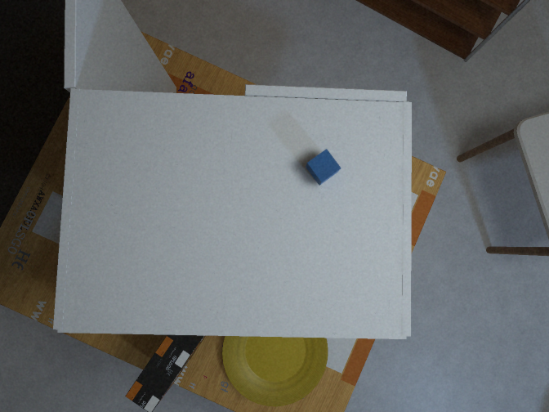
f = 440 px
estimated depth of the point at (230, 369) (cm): 105
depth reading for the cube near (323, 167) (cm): 51
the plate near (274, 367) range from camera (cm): 106
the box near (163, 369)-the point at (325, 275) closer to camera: point at (325, 275)
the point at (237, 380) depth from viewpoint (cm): 105
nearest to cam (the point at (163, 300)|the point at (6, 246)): point at (163, 300)
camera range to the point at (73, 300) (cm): 53
